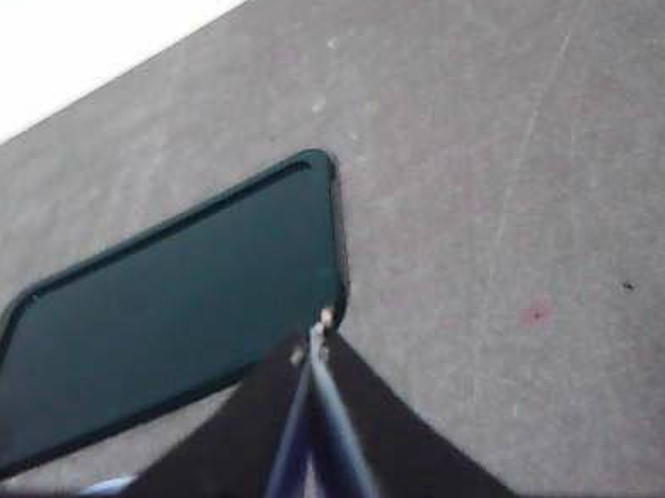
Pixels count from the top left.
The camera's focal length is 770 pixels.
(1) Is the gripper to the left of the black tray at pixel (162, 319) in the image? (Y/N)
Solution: N.
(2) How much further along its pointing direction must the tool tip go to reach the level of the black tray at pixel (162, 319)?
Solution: Moving straight along its axis, the tool tip reaches the level of the black tray at pixel (162, 319) after 29.4 cm.
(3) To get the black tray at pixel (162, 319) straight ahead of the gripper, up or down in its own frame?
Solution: To aim directly at the black tray at pixel (162, 319), the end effector must shift, in its own frame, down.
